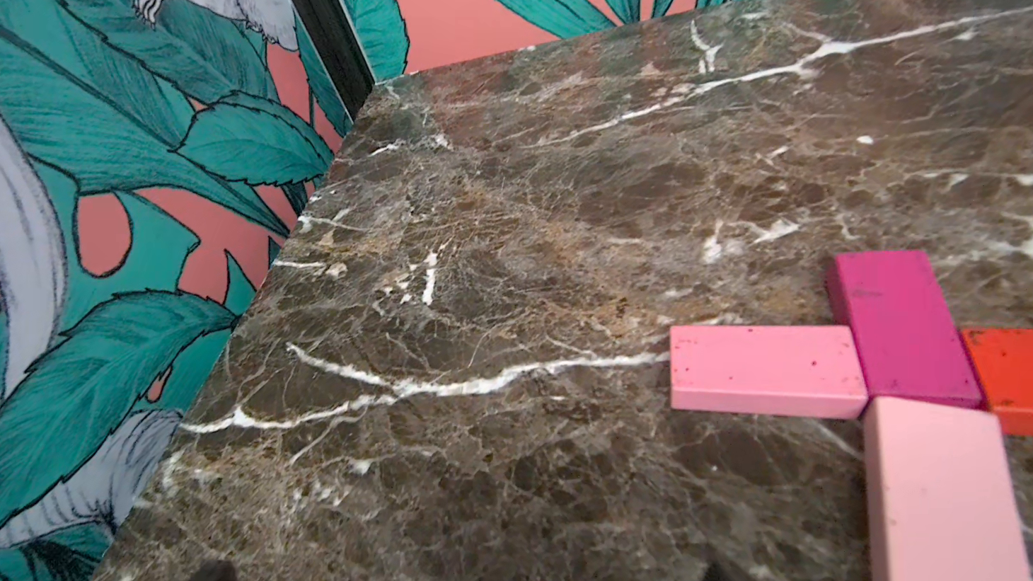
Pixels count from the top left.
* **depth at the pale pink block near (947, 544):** 5.2in
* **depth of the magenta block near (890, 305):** 6.9in
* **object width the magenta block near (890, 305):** 1.4in
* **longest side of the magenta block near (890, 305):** 2.3in
